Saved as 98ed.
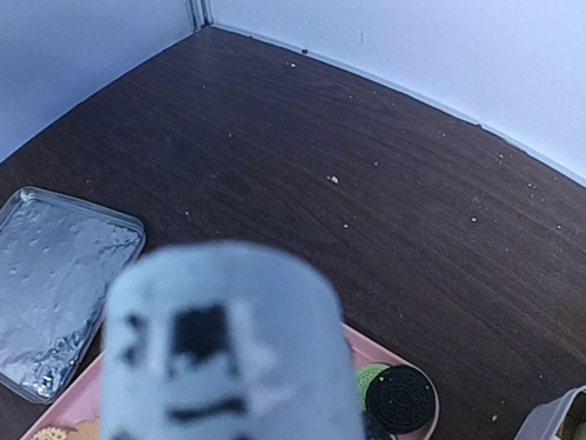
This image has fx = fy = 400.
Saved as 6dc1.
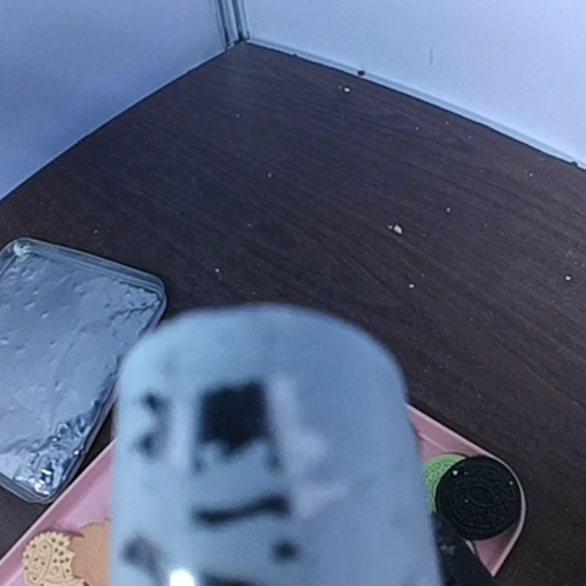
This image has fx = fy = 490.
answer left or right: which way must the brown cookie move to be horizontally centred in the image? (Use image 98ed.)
right
